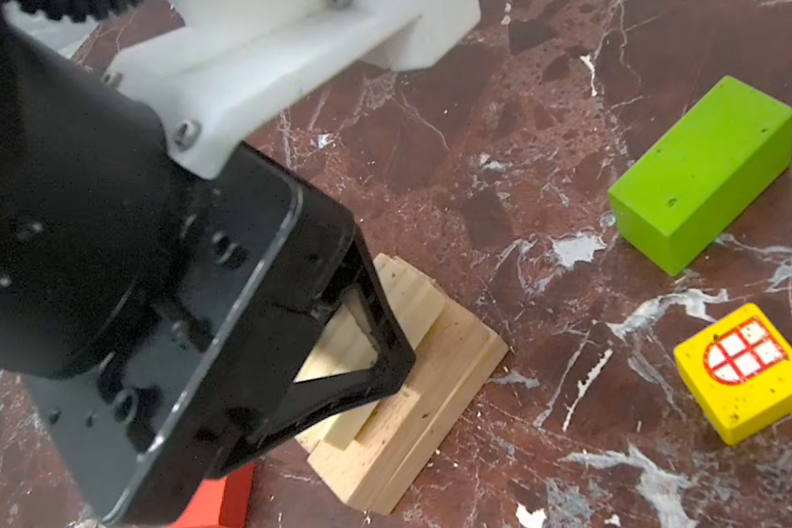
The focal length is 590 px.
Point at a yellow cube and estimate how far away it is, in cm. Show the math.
Location: (746, 372)
Opposite edges: (698, 402), (788, 344)
Size in pixels = √((788 - 698)² + (402 - 344)²) = 107 px
Real size ≈ 3.1 cm
Distance from the camera = focal length × real size / size in pixels = 590 × 3.1 / 107 = 17.1 cm
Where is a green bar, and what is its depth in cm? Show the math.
Location: (711, 165)
Opposite edges: (667, 132), (743, 210)
Size in pixels = √((743 - 667)² + (210 - 132)²) = 109 px
Real size ≈ 3.8 cm
Distance from the camera = focal length × real size / size in pixels = 590 × 3.8 / 109 = 20.6 cm
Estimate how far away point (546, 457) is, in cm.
21.1
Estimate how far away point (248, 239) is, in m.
0.11
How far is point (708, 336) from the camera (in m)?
0.19
